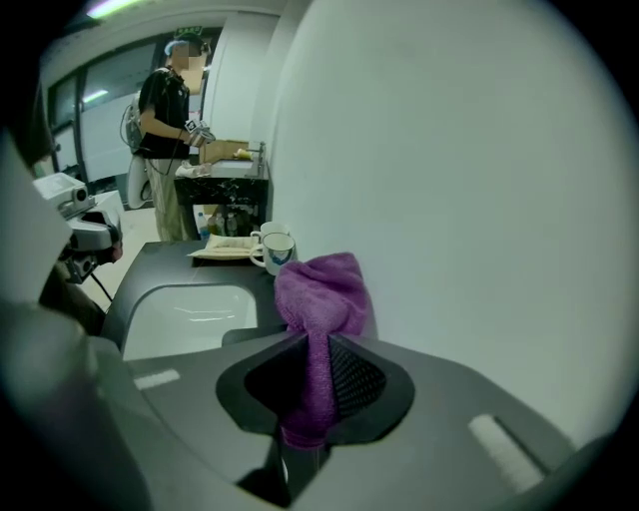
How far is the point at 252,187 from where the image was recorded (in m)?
0.747

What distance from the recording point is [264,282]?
0.374m

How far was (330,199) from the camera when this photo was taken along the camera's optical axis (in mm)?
188

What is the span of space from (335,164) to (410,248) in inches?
5.42

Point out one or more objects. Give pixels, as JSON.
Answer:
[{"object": "cloth", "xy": [319, 298]}]

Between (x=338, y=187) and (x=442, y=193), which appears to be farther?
(x=338, y=187)

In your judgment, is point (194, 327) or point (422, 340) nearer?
point (422, 340)

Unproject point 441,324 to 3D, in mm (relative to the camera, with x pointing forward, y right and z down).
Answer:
(71, 73, 42)

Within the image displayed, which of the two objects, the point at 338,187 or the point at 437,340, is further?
the point at 338,187

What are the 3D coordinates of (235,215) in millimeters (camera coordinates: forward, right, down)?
(988, -612, -284)

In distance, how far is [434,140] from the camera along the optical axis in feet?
0.207

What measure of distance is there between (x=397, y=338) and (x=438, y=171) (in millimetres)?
120

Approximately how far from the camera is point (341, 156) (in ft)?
0.508

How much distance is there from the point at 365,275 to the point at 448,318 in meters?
0.079

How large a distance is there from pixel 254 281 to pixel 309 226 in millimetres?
218

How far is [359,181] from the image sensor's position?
132mm

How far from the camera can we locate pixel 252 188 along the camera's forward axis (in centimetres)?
75.0

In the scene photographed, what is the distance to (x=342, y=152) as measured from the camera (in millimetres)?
152
